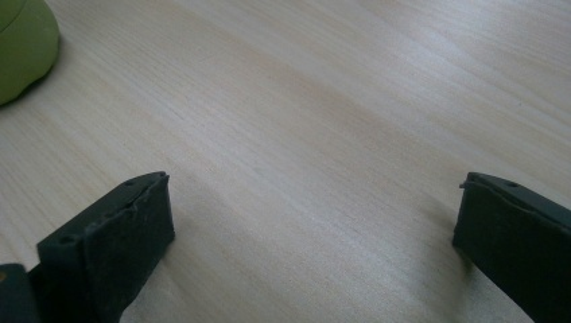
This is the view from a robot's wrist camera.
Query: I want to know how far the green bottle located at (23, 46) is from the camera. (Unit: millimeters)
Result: 110
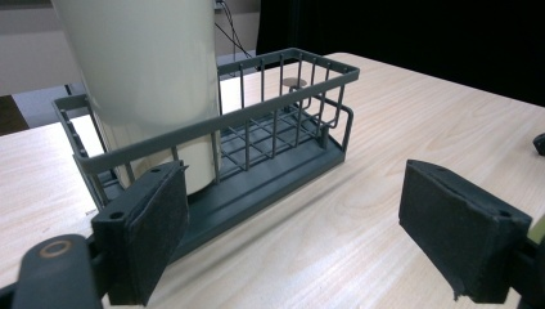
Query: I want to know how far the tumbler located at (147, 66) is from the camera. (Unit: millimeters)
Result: 139
